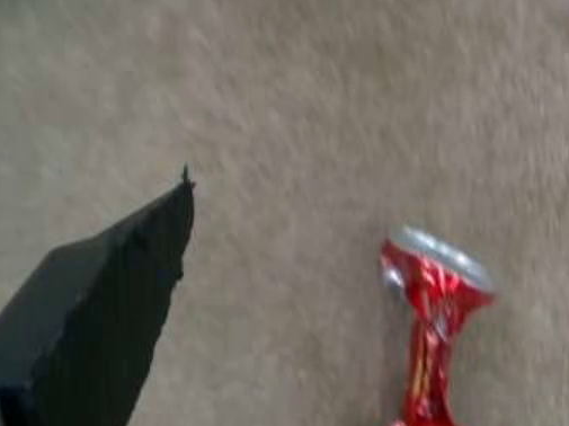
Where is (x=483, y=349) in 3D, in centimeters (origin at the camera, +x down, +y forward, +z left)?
(5.0, 25.4, -9.7)

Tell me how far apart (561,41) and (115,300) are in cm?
27.6

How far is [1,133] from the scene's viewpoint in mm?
241

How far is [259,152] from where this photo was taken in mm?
253

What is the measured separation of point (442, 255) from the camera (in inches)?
9.74

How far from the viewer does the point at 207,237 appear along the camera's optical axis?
0.245 metres

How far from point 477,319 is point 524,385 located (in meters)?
0.035

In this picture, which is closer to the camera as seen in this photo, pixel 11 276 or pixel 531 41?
pixel 11 276

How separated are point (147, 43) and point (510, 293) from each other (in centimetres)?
19.3

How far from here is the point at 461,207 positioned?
263 millimetres

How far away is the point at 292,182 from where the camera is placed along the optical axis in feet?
0.832

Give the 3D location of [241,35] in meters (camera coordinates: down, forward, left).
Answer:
(-0.062, 0.260, 0.019)

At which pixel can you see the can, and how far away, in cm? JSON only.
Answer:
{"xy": [424, 387], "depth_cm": 24.2}

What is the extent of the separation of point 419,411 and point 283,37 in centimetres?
14.6

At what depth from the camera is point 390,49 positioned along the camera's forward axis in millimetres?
270

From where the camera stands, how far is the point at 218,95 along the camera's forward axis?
0.255m
